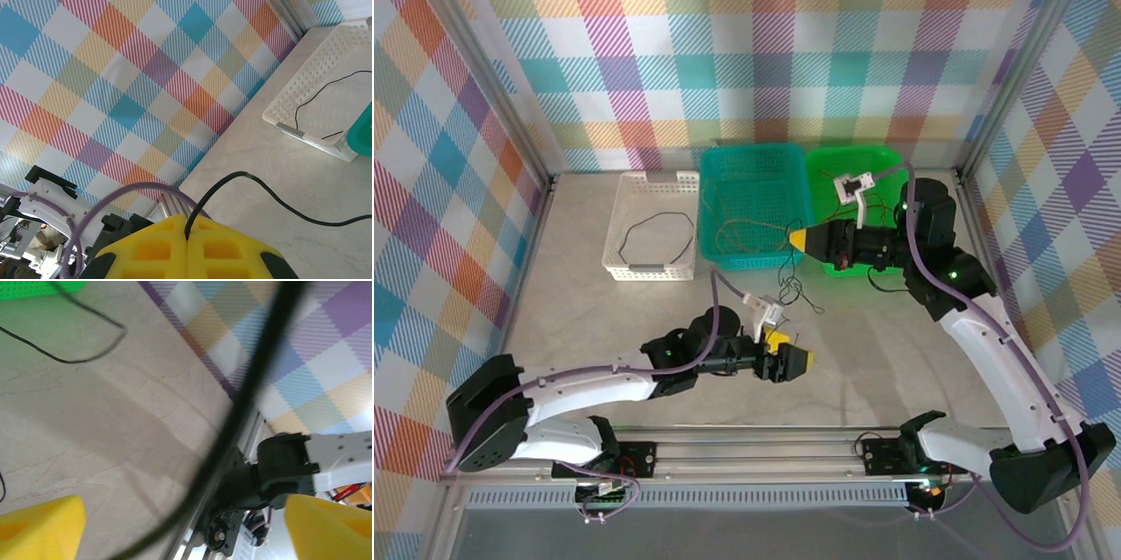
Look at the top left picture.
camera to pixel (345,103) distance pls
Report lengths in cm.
approx. 51.2 centimetres
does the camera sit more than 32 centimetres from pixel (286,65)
yes
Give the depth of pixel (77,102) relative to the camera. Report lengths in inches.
approx. 26.6 inches
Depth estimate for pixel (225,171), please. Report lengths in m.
approx. 0.689 metres
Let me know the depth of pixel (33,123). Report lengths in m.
approx. 0.658 metres
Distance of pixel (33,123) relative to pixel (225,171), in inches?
approx. 22.7 inches
